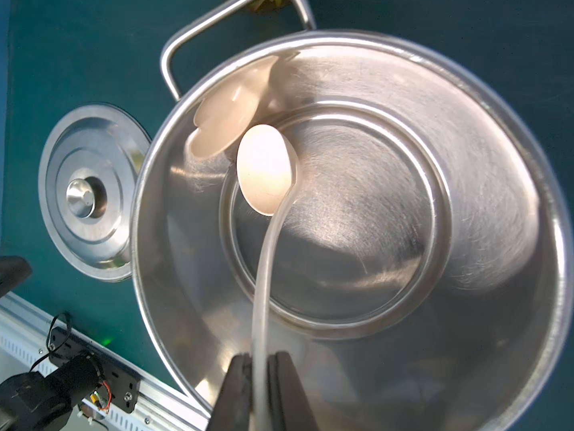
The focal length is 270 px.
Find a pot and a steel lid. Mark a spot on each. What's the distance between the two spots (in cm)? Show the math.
Pot: pixel (422, 278), depth: about 29.5 cm
Steel lid: pixel (96, 146), depth: about 40.4 cm
Gap in the image plane: about 45.0 cm
Depth gap = 40.4 - 29.5 = 10.9 cm
Total distance = sqrt(gap in the image plane^2 + depth gap^2) = sqrt(45.0^2 + 10.9^2) = 46.3 cm
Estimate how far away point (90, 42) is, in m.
0.402
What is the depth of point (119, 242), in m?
0.416
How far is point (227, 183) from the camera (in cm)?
32.5
